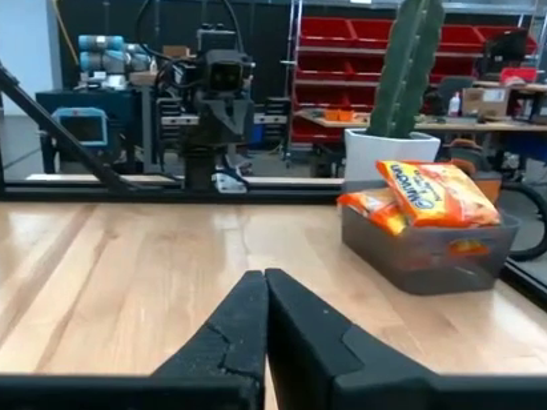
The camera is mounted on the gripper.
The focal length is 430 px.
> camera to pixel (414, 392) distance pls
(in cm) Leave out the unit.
4.0
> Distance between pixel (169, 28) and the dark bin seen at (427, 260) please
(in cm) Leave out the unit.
455.4
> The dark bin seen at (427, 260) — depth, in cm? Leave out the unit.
49.1
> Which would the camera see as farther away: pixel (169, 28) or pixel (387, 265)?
pixel (169, 28)
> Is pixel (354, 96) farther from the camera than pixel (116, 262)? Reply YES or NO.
YES
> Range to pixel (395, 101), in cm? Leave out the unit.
66.5
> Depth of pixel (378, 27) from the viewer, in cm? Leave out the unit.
449.8
